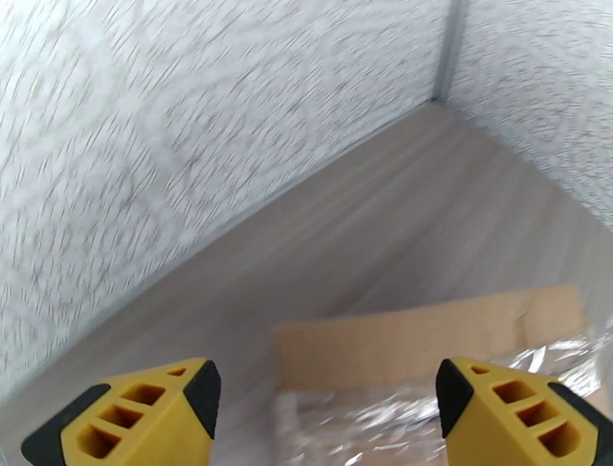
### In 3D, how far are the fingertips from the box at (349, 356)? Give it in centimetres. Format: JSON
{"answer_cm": 8.6}

